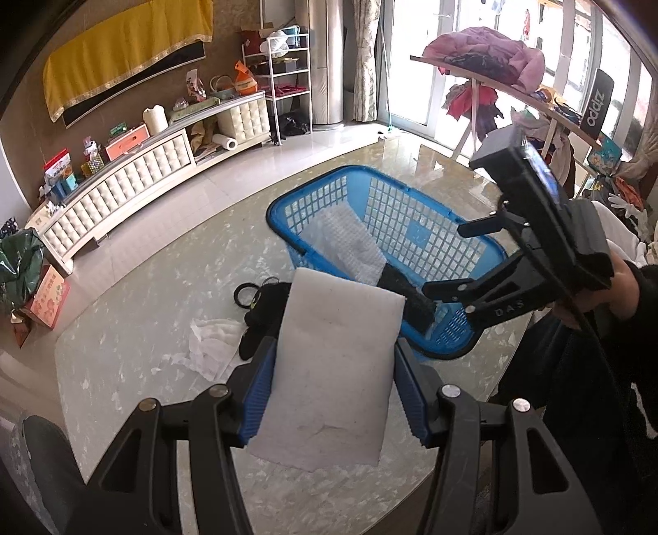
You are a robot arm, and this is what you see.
Distance of the surface at 401,210 from the lens in m? A rough figure will do. Number only.
Answer:
0.34
Does the surface at 353,71 appear closer to the camera than the surface at 210,207 in this picture? Return a boolean.
Answer:
false
Tell me the distance from the viewpoint to the surface at 423,250. (Unit: m) A rough figure will do. Number only.
Answer:
0.35
